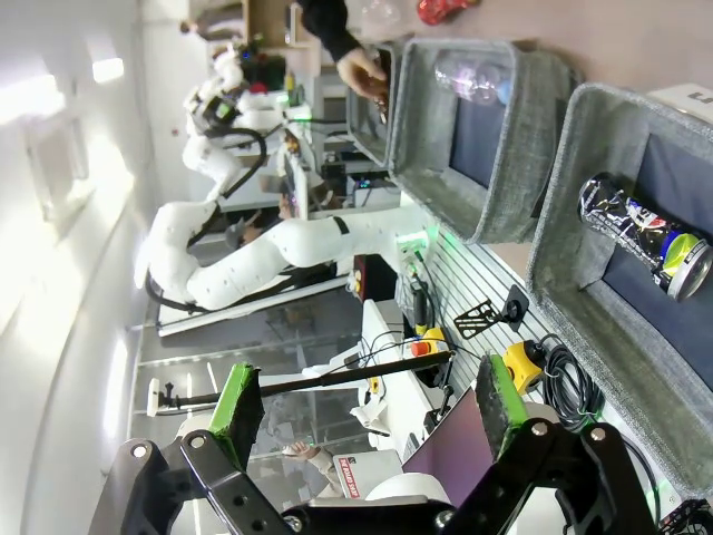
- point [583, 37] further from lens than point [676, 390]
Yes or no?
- yes
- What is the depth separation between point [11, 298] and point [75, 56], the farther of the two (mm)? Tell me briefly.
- By about 756 millimetres.
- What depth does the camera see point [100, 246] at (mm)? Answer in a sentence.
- Its depth is about 3045 millimetres.
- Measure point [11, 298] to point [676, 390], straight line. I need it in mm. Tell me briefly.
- Approximately 2754 millimetres.
